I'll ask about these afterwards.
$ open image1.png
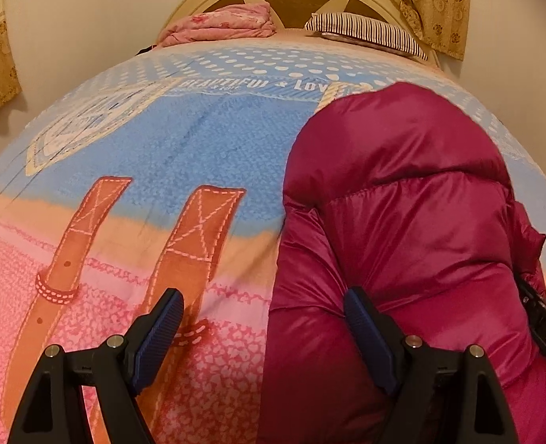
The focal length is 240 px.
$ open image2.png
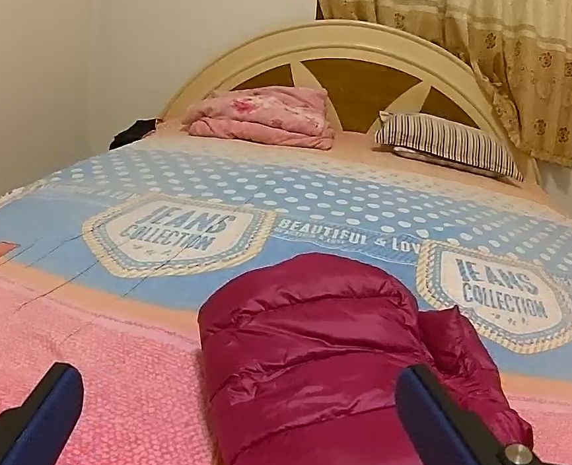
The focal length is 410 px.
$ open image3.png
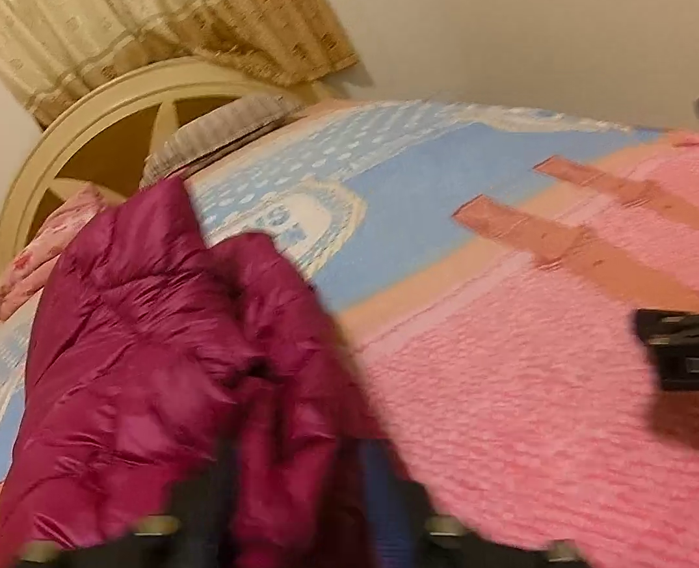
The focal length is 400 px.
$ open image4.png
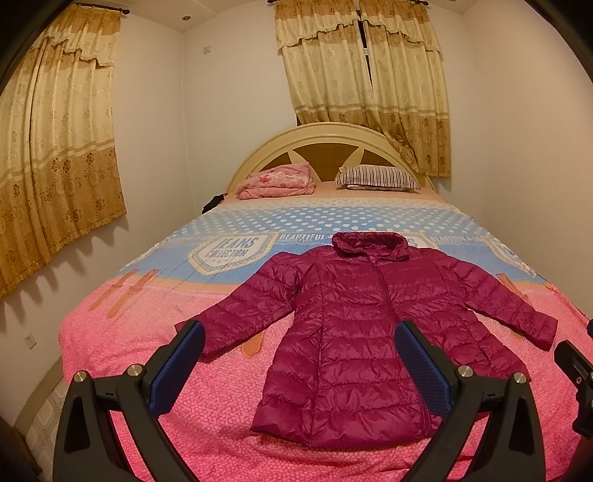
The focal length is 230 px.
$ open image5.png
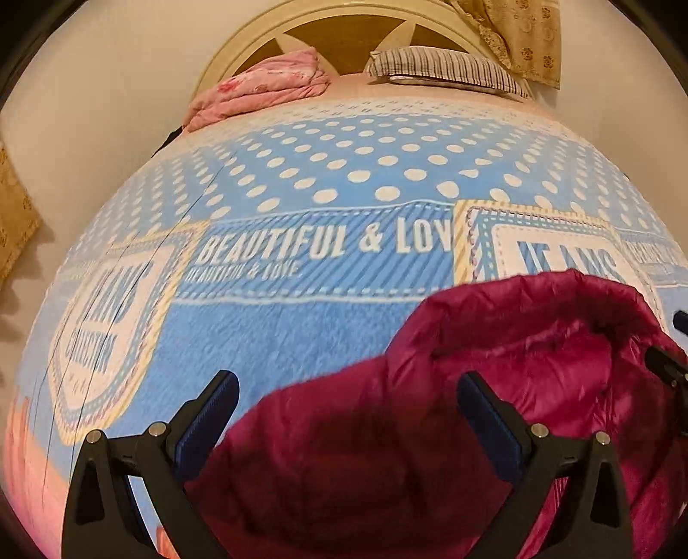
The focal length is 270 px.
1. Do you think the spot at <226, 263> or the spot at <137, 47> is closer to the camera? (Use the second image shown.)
The spot at <226, 263>.
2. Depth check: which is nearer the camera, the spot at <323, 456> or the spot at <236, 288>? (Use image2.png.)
The spot at <323, 456>.
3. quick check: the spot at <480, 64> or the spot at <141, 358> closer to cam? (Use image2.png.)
The spot at <141, 358>.
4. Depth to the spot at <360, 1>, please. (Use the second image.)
Approx. 167.9cm.
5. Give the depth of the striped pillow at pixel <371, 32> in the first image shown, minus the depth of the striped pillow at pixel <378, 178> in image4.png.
-67.2cm.
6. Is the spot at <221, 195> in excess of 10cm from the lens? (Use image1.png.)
Yes.
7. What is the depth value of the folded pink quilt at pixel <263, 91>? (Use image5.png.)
Approx. 69.3cm.
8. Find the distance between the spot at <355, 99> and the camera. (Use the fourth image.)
Approx. 155.5cm.
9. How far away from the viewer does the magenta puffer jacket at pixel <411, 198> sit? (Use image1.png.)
Approx. 10.3cm.
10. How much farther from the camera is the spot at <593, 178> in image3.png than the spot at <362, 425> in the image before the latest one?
11.2cm.
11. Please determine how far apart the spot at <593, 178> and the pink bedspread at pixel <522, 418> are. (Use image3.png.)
Approx. 28.4cm.
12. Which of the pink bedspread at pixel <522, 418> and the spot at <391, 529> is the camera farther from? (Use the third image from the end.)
The pink bedspread at pixel <522, 418>.
